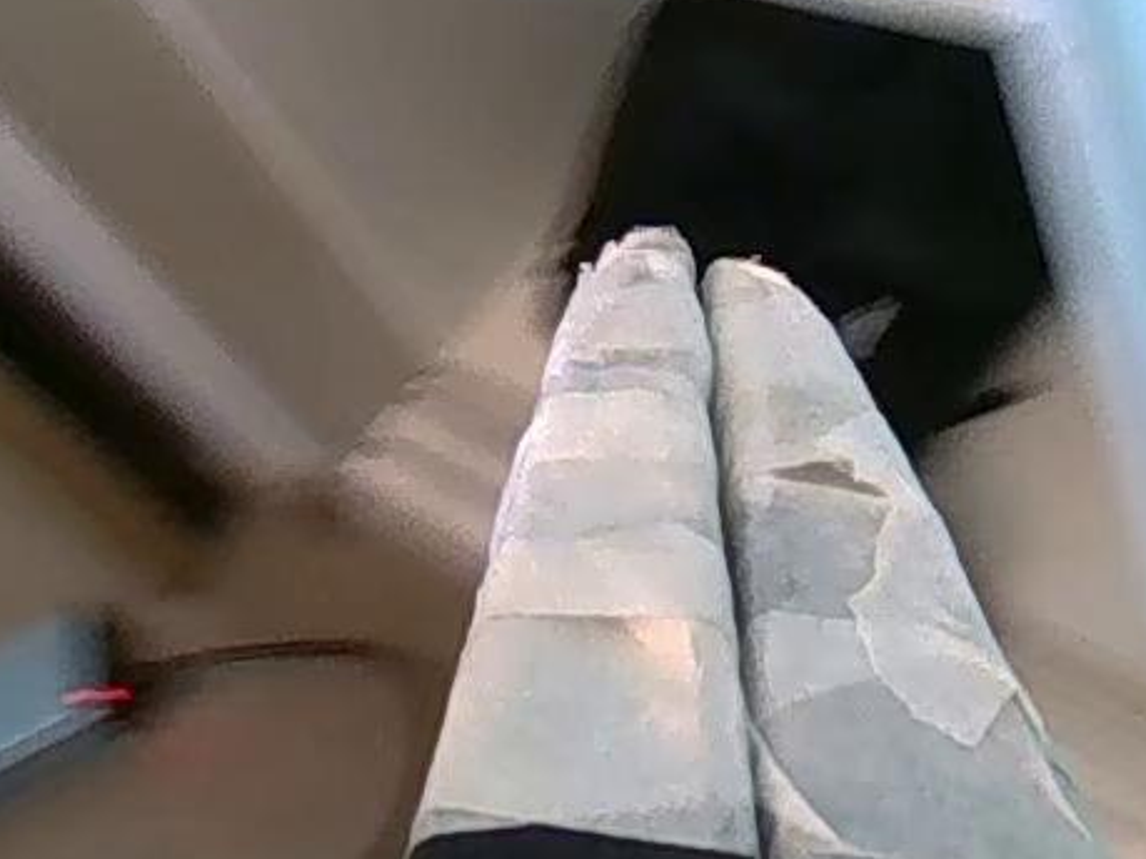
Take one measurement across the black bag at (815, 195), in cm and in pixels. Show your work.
Actual size ≈ 29.5 cm
Opposite edges: (610, 109), (1050, 293)
Size in the image = √((1050 − 610)² + (293 − 109)²) = 477 px
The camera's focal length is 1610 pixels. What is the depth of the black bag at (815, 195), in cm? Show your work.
Depth = focal length × actual size ÷ size in the image = 1610 × 29.5 ÷ 477 = 99.6 cm
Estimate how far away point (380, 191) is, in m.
1.029
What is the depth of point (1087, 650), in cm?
81.9
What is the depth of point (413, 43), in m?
1.008
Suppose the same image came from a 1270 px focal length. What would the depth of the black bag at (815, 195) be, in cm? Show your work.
Depth = focal length × actual size ÷ size in the image = 1270 × 29.5 ÷ 477 = 78.5 cm
